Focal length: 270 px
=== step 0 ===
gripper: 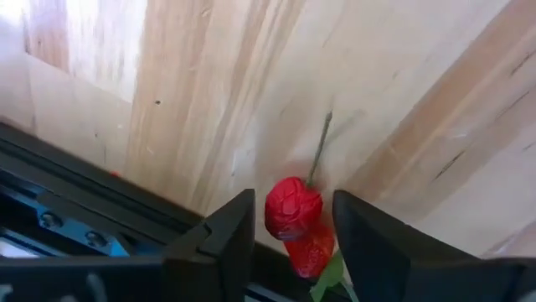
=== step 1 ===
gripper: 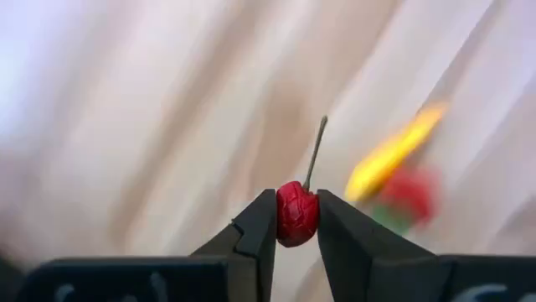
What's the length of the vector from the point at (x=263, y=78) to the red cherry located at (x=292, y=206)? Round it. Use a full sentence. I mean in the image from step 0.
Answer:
A straight line from the point at (x=263, y=78) to the red cherry located at (x=292, y=206) would be 2 inches long.
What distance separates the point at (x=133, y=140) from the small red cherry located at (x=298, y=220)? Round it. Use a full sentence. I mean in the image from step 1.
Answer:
distance from the point at (x=133, y=140) to the small red cherry located at (x=298, y=220) is roughly 5 inches
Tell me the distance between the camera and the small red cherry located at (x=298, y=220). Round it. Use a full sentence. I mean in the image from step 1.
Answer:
Measured from the camera, the small red cherry located at (x=298, y=220) is 4 inches away.
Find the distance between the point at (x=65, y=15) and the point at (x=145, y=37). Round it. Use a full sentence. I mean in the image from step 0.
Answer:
The real-world distance between the point at (x=65, y=15) and the point at (x=145, y=37) is approximately 1 inch.
